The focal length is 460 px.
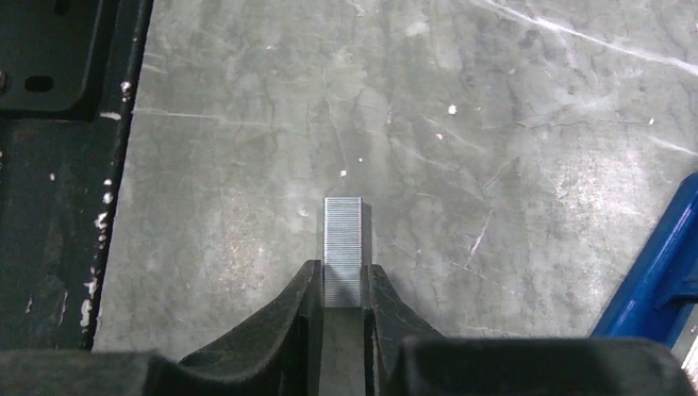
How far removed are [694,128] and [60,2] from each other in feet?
0.76

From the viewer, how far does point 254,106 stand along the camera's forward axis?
17.1 centimetres

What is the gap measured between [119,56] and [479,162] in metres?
0.14

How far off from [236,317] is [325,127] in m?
0.07

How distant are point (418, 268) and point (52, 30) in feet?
0.52

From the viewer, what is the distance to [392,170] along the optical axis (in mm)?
161

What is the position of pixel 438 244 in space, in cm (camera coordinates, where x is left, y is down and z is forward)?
(-3.0, 1.6, 15.3)

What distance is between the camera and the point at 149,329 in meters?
0.16

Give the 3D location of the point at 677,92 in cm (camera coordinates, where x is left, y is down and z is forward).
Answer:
(-11.4, -3.7, 15.7)

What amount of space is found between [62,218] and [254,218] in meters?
0.07

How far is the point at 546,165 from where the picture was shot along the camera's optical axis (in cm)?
15.6

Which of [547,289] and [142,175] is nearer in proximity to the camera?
[547,289]

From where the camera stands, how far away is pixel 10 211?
16.9cm

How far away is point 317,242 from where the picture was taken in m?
0.16

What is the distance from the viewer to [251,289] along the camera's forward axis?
0.512ft

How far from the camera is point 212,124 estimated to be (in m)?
0.17

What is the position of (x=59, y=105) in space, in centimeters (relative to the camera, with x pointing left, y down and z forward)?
(10.3, -3.3, 16.8)

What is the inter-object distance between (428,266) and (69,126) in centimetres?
14.1

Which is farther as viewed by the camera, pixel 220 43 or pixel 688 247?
pixel 220 43

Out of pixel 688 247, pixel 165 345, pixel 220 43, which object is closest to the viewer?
pixel 688 247

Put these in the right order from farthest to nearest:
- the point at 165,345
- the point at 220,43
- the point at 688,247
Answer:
the point at 220,43 → the point at 165,345 → the point at 688,247

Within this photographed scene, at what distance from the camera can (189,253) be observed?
6.33 inches
